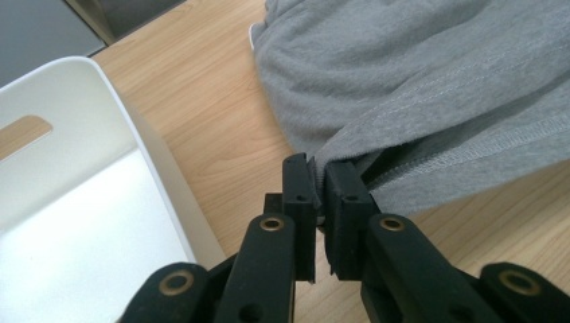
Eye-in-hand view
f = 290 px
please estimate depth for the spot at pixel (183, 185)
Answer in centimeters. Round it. Looks like 21 centimeters.
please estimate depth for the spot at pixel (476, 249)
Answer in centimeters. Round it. Looks like 18 centimeters.
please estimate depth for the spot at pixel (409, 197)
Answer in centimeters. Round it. Looks like 11 centimeters.
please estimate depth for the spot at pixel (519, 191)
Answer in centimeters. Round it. Looks like 19 centimeters.
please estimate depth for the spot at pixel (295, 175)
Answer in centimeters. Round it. Looks like 10 centimeters.
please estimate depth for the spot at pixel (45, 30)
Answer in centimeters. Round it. Looks like 114 centimeters.
